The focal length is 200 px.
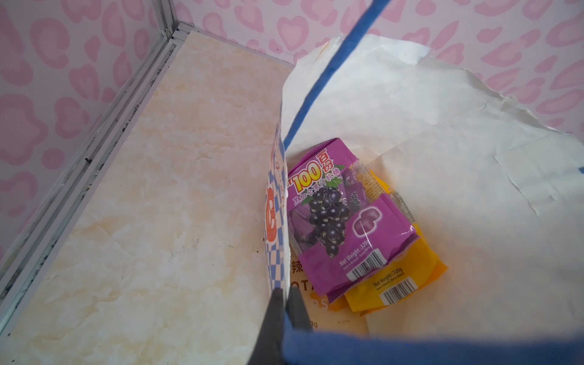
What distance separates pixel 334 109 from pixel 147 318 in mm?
344

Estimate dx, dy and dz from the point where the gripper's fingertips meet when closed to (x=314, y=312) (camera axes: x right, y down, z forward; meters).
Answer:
(0.042, 0.121, 0.194)

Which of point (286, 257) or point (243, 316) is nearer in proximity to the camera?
point (286, 257)

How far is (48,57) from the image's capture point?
11.38 inches

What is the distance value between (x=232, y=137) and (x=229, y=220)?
15.7cm

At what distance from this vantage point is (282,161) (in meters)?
0.098

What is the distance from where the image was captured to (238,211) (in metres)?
0.354

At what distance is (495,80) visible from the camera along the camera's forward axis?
482 millimetres

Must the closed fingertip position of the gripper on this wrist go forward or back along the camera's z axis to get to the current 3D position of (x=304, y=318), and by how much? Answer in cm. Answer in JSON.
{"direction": "back", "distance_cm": 2.1}

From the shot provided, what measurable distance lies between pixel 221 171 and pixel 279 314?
0.327 meters

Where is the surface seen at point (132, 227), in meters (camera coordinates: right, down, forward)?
(-0.233, 0.065, 0.311)

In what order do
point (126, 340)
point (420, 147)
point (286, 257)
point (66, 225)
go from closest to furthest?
point (286, 257)
point (420, 147)
point (126, 340)
point (66, 225)

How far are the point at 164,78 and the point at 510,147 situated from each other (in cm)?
53.7

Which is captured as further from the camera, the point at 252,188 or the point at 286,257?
the point at 252,188

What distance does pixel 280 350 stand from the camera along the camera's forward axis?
6.2 centimetres

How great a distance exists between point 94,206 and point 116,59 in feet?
0.924

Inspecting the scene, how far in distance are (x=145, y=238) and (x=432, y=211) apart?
410mm

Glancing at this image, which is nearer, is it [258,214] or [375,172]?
[375,172]

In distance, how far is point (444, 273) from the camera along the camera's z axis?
248 mm

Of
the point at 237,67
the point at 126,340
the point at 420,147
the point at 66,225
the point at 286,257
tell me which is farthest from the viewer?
the point at 237,67

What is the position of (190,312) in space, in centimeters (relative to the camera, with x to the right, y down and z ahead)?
(-13.4, 17.3, 28.9)

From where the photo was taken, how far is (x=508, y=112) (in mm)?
165

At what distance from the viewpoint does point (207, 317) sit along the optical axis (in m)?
0.291

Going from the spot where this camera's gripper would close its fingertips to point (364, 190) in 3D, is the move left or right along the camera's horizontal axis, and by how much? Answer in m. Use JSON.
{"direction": "right", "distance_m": 0.094}

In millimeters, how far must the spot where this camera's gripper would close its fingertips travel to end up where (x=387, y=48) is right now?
167

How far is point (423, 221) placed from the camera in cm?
27.9

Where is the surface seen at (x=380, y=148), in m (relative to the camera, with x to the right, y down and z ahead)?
(0.131, -0.043, 0.279)
